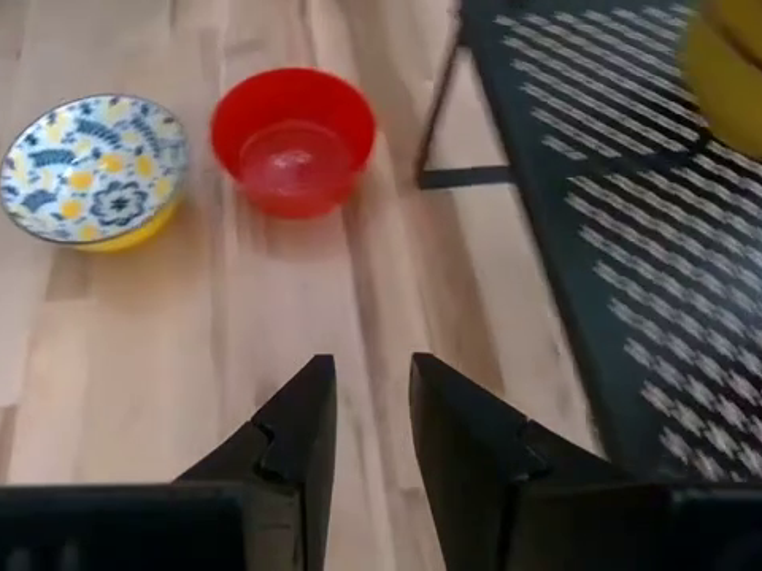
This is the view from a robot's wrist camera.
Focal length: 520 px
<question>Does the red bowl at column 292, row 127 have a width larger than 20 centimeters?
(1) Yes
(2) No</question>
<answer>(2)</answer>
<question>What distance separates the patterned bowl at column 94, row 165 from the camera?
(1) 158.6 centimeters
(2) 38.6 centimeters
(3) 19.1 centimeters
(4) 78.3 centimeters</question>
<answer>(2)</answer>
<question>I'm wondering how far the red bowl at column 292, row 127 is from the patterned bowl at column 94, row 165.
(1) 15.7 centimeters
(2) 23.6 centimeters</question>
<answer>(1)</answer>
